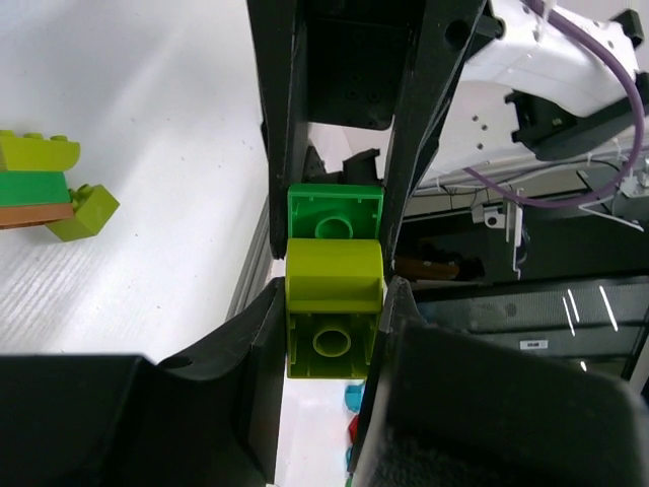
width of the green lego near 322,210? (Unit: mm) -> 19 mm
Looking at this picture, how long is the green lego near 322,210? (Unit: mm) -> 31 mm
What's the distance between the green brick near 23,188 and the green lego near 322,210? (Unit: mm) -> 188 mm
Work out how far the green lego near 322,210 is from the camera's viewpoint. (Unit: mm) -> 136 mm
